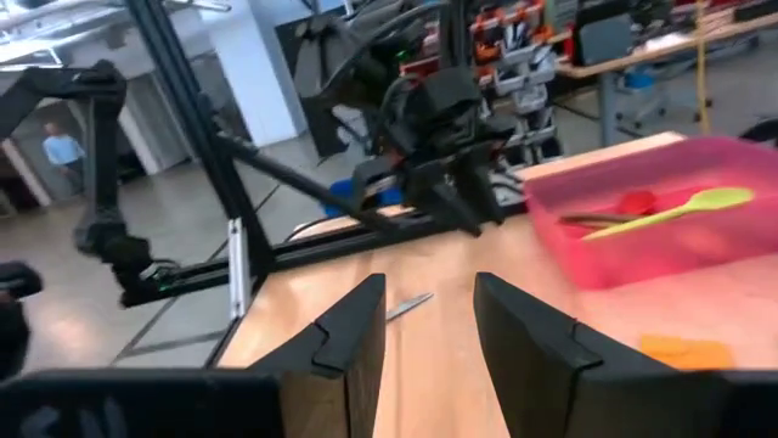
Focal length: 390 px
Query: what's the side-to-side gap from the fingers to the pink tray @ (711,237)
I need it in centimetres.
Result: right by 29.0 cm
Query: Robot self-check: advance 9.8 cm in gripper direction; still short of the pink tray?
Result: yes
